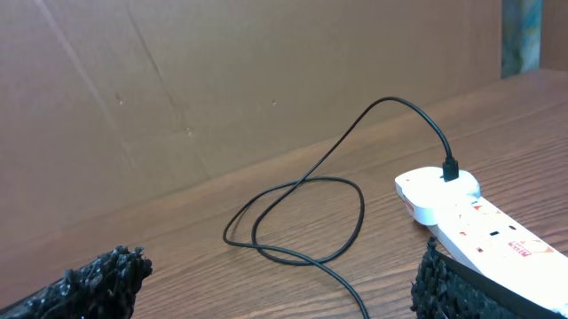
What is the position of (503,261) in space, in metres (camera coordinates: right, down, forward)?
(0.184, 0.086, 0.236)

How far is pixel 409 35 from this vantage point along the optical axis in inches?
22.03

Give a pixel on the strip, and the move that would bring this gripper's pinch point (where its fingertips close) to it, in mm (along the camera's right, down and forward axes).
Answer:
(484,225), offset (193, 29, 176)

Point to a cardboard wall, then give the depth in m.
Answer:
(222, 80), 0.576 m

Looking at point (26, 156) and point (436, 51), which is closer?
point (436, 51)

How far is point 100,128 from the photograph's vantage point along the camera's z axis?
1.974 feet

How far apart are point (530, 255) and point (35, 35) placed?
78.3 centimetres

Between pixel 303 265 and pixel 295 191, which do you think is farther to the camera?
pixel 295 191

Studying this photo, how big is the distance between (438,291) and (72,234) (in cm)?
77.9

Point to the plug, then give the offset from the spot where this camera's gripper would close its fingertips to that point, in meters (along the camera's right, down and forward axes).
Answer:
[450,168], offset (0.171, -0.024, 0.196)

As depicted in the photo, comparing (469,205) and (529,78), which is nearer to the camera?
(469,205)

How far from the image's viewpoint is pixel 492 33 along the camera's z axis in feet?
1.86

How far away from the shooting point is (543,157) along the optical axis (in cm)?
36.0

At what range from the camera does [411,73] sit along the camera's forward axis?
1.934ft

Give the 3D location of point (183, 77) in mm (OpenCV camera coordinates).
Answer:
(-195, -161, 570)

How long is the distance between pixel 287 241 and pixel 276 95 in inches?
12.54

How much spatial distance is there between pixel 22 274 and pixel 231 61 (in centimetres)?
58.3

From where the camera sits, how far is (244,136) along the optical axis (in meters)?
0.62

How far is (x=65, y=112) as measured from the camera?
0.58 m

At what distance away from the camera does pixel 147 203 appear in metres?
0.66
